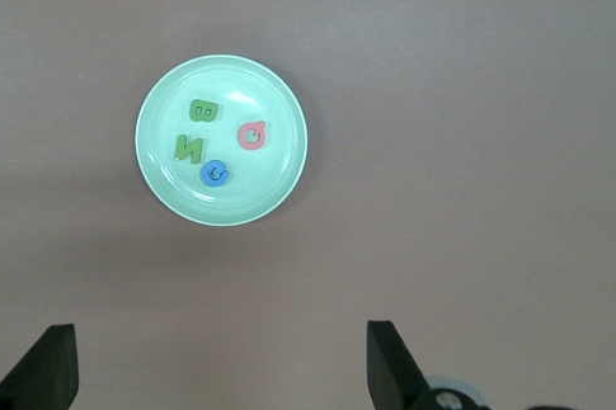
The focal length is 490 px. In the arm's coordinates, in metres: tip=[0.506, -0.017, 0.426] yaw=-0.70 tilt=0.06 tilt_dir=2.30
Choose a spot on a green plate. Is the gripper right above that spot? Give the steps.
Green plate: pixel (221, 131)
Where the gripper would land: (262, 163)
Gap right in the image ≈ -0.047 m
Gap up in the image ≈ 0.039 m
Image right, in the arm's axes = (cos(yaw), sin(yaw)) = (cos(-0.70), sin(-0.70)) = (0.765, -0.644)
Image up, in the arm's axes = (-sin(yaw), cos(yaw)) = (0.644, 0.765)
Move = gap right · image right + gap up · image up = -0.047 · (0.765, -0.644) + 0.039 · (0.644, 0.765) = (-0.011, 0.060) m
New position = tip + move = (0.506, -0.017) + (-0.011, 0.060) = (0.495, 0.043) m
Distance to move = √((-0.011)² + 0.060²) = 0.061 m
Lined up (within 0.02 m)? 0.061 ≥ 0.02, so no
